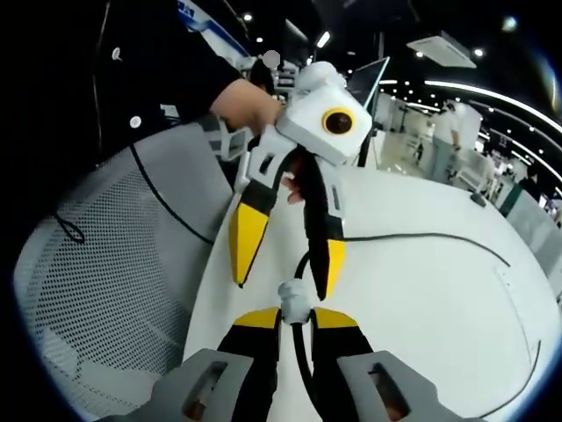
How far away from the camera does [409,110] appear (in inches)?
148.08

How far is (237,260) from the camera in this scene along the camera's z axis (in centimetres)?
11.5

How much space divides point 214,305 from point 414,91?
6018mm

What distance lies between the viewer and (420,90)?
3.222 m

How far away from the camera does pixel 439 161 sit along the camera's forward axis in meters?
2.214

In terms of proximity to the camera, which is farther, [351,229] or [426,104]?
[426,104]

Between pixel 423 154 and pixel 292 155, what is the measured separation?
408.7 centimetres

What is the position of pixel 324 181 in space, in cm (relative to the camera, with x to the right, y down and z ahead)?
(3.4, -3.4, 16.8)

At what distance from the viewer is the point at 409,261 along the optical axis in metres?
0.250

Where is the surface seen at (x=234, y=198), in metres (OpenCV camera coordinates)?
(-0.109, -0.041, 0.368)

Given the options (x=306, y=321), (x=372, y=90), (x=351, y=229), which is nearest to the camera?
(x=306, y=321)

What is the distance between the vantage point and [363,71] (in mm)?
499

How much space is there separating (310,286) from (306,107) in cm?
19.2

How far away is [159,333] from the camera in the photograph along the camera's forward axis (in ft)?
0.448

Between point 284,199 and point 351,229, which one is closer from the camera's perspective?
point 351,229

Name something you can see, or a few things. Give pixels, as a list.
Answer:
- grey mesh chair [97,265]

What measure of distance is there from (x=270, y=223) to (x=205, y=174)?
0.153m

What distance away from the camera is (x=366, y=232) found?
30.5 centimetres
